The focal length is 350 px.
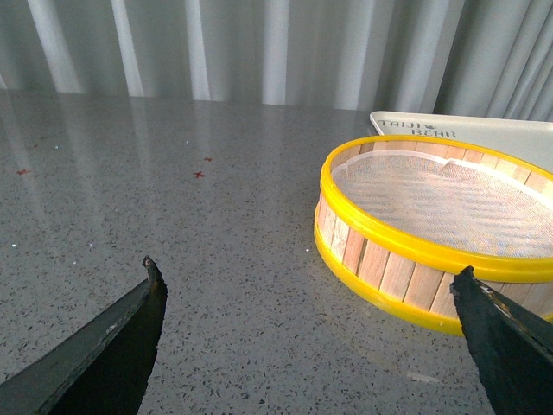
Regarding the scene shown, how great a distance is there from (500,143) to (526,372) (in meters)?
0.65

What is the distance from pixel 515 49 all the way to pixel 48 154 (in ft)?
2.65

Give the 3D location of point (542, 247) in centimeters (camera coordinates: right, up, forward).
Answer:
(22.2, -2.9, 28.5)

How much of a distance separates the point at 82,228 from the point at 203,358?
0.19 metres

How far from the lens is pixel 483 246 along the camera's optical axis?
28.2 cm

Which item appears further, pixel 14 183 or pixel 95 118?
pixel 95 118

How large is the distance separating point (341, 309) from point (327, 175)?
111 millimetres

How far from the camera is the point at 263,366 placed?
0.21 metres

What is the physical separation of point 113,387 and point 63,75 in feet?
2.75

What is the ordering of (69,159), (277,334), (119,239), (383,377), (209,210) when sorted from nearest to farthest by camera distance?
(383,377)
(277,334)
(119,239)
(209,210)
(69,159)

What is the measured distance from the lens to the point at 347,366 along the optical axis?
214 mm

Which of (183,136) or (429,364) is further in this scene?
(183,136)

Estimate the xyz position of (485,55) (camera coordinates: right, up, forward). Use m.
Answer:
(0.394, 0.296, 0.644)

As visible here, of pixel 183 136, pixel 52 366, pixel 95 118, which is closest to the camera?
pixel 52 366

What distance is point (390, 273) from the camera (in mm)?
240

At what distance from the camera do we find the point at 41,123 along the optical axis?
0.58 m

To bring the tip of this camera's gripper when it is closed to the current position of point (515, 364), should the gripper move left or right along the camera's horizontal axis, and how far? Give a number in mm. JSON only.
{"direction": "right", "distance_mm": 45}

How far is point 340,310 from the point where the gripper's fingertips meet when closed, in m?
0.16

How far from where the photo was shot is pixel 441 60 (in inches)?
25.83

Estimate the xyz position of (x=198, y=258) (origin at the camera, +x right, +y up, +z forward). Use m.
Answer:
(-0.067, -0.039, 0.295)

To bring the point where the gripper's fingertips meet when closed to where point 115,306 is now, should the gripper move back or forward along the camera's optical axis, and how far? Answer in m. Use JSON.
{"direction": "back", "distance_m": 0.021}

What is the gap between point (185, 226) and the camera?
1.099 feet

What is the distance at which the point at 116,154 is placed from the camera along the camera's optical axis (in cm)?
47.5

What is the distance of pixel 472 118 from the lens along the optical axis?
26.60 inches

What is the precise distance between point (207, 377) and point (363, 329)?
4.26 inches

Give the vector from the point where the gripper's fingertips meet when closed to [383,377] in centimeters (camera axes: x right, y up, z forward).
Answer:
(5.6, -7.9, 10.6)

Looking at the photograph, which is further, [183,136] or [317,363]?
[183,136]
